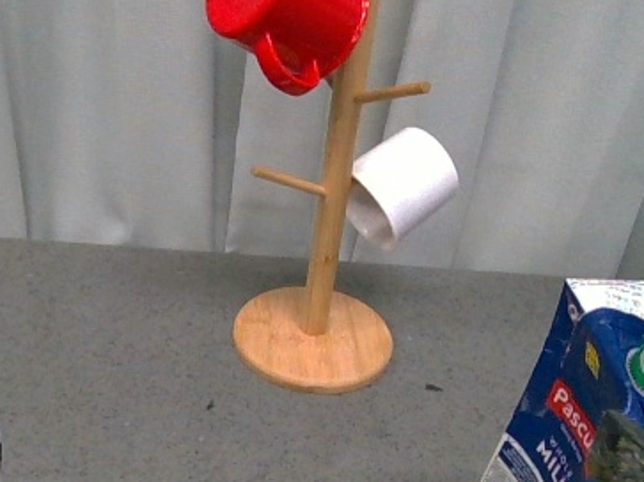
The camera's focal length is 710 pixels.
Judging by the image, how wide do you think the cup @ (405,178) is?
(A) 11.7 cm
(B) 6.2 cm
(B)
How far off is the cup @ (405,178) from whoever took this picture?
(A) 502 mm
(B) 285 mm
(A)
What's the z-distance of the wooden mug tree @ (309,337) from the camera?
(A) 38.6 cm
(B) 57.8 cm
(B)
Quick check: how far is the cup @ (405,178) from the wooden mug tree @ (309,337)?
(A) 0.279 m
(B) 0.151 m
(B)
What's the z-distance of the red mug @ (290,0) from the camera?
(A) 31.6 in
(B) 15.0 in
(B)
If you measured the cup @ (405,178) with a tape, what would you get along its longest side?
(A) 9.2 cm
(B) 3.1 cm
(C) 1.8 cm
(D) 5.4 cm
(A)
